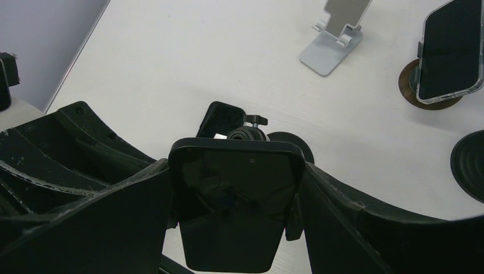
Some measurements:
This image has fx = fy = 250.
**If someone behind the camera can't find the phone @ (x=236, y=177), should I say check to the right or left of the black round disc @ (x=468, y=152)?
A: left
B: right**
A

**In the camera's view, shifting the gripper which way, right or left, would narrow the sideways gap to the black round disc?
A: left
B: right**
B

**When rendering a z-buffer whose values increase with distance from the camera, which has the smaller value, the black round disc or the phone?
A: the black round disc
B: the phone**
B

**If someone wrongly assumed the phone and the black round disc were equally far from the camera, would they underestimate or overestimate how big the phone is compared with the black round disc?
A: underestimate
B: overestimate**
B

